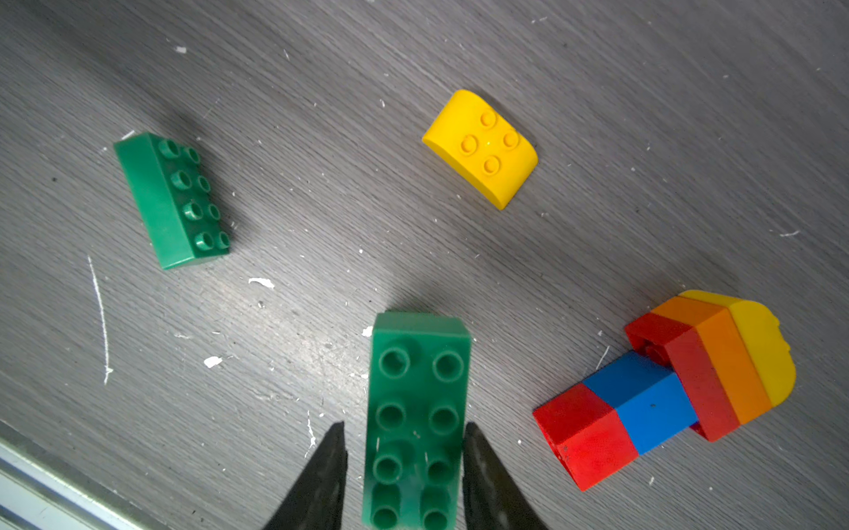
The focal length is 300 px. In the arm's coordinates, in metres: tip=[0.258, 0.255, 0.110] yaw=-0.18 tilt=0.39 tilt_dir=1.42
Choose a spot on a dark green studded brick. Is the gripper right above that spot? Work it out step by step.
Dark green studded brick: pixel (417, 403)
Going straight down, the gripper lands at: (412, 436)
Offset right in the image ≈ 0.001 m
Offset up in the image ≈ 0.014 m
Image right, in the arm's axes = (cos(yaw), sin(yaw)) = (cos(-0.18), sin(-0.18)) = (0.984, -0.179)
Image up, in the arm's axes = (-sin(yaw), cos(yaw)) = (0.179, 0.984)
Move = offset right · image right + offset up · image up = 0.001 · (0.984, -0.179) + 0.014 · (0.179, 0.984) = (0.003, 0.014) m
New position = tip + move = (0.258, 0.255) + (0.003, 0.014) = (0.261, 0.269) m
Length of the move = √(0.003² + 0.014²) = 0.014 m
Lined up (within 0.02 m)? 0.014 < 0.02, so yes
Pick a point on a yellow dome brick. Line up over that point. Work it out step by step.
Yellow dome brick: pixel (479, 148)
Going straight down, the gripper lands at: (412, 436)
Offset right in the image ≈ 0.035 m
Offset up in the image ≈ 0.106 m
Image right, in the arm's axes = (cos(yaw), sin(yaw)) = (cos(-0.18), sin(-0.18)) = (0.984, -0.179)
Image up, in the arm's axes = (-sin(yaw), cos(yaw)) = (0.179, 0.984)
Move = offset right · image right + offset up · image up = 0.035 · (0.984, -0.179) + 0.106 · (0.179, 0.984) = (0.053, 0.098) m
New position = tip + move = (0.258, 0.255) + (0.053, 0.098) = (0.311, 0.353) m
Length of the move = √(0.053² + 0.098²) = 0.111 m
Lined up before the move (within 0.02 m)? 0.111 ≥ 0.02, so no
